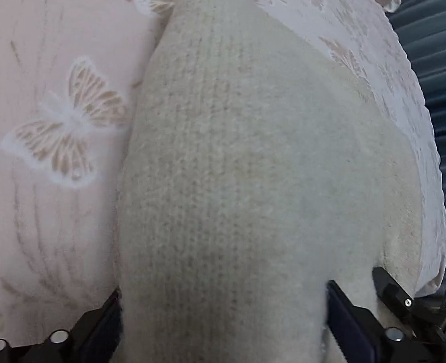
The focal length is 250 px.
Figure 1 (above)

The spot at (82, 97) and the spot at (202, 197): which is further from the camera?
the spot at (82, 97)
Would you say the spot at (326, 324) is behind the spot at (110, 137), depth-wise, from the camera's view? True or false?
false
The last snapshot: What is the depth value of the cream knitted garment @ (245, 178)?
approximately 3.7 inches
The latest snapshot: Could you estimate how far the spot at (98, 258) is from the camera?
approximately 4.1 inches
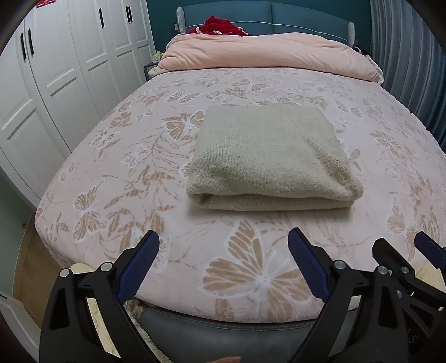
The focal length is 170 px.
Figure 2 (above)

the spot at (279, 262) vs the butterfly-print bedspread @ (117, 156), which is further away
the butterfly-print bedspread @ (117, 156)
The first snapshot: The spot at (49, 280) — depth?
approximately 3.5 inches
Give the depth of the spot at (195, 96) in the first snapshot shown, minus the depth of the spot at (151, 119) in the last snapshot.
-13.6 inches
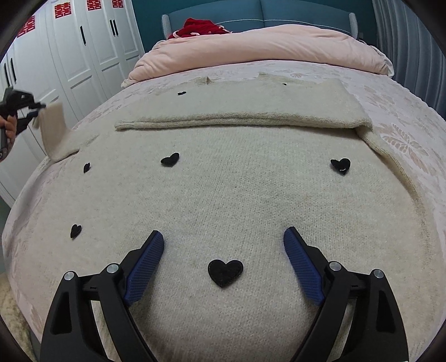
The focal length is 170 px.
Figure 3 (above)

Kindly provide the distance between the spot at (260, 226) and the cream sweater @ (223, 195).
approximately 1.5 inches
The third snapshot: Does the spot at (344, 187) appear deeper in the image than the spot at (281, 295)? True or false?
true
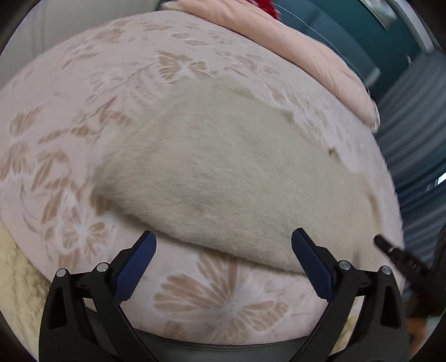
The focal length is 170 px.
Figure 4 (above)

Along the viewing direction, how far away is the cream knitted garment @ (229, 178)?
approximately 6.1 inches
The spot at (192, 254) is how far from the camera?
approximately 5.5 inches
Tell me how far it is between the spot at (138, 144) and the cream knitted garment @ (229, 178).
approximately 3.3 inches
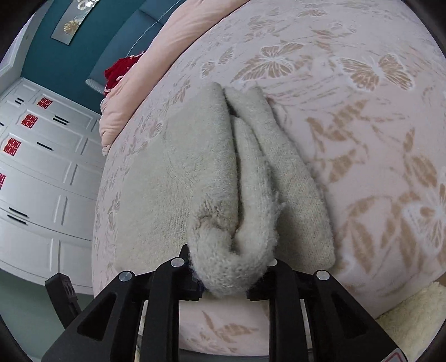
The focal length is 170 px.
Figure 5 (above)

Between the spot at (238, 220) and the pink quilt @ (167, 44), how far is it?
approximately 39.8 inches
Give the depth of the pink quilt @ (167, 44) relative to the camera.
approximately 25.8 inches
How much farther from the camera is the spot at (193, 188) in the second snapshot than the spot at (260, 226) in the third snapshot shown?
3.9 inches
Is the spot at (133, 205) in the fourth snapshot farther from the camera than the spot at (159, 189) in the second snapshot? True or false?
false
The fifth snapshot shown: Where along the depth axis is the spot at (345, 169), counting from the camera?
approximately 4.6 inches
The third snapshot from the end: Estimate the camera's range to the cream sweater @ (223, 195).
approximately 5.1 inches
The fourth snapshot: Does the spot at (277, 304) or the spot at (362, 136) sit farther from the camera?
the spot at (362, 136)
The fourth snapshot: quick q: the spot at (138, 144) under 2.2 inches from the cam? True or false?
false
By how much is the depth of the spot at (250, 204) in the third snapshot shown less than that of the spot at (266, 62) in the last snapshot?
4.6 inches
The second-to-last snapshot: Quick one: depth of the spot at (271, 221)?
approximately 6.1 inches
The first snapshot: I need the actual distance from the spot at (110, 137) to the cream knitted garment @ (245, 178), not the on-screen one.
approximately 3.1 inches
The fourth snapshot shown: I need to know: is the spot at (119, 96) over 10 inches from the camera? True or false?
false
